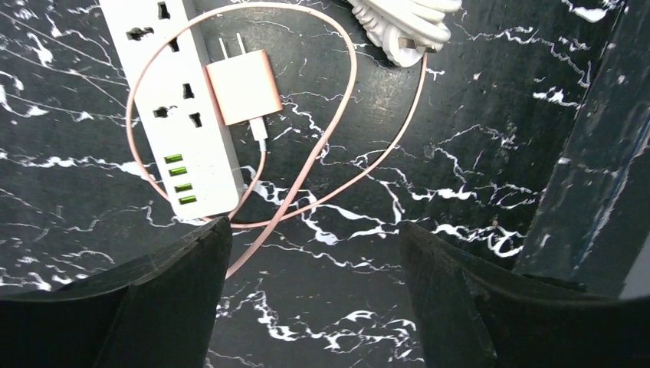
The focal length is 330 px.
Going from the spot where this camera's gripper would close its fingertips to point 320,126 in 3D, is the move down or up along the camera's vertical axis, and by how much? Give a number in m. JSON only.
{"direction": "up", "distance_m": 0.065}

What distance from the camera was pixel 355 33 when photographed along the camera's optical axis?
0.244m

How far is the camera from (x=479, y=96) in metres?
0.264

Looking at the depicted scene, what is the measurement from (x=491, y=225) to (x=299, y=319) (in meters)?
0.197

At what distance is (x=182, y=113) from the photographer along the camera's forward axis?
22.2 centimetres

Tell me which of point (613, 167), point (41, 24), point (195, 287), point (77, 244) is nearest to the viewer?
point (195, 287)

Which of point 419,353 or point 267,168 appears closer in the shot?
point 267,168

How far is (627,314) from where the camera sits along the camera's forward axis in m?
0.042

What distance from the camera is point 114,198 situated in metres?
0.264

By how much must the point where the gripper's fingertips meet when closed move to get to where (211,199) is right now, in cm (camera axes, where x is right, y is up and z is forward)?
(-7.6, 0.9, 9.1)

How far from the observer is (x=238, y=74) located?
0.220 meters

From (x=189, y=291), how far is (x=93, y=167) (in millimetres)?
212

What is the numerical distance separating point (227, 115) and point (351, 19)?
0.114 m

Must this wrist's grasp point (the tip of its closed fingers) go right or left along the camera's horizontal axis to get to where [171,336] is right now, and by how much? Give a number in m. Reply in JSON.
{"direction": "left", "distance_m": 0.037}

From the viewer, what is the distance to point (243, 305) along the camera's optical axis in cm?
30.2

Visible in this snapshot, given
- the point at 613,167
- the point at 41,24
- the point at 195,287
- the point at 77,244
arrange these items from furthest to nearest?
the point at 613,167, the point at 77,244, the point at 41,24, the point at 195,287

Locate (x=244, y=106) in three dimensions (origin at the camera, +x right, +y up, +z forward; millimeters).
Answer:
(-51, 55, 227)

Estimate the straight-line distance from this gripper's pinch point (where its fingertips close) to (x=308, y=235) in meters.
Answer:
0.140

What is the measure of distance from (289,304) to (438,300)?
22.9 centimetres

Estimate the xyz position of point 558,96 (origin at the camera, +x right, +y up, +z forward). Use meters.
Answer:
(0.197, 0.075, 0.269)

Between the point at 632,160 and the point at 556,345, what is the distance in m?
0.342

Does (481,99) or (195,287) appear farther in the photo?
(481,99)

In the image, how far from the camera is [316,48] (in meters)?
0.245

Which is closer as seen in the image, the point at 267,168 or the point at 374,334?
the point at 267,168

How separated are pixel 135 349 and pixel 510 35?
0.302m

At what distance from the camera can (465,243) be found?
302mm

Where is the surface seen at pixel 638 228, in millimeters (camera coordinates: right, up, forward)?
(305, -39, 313)
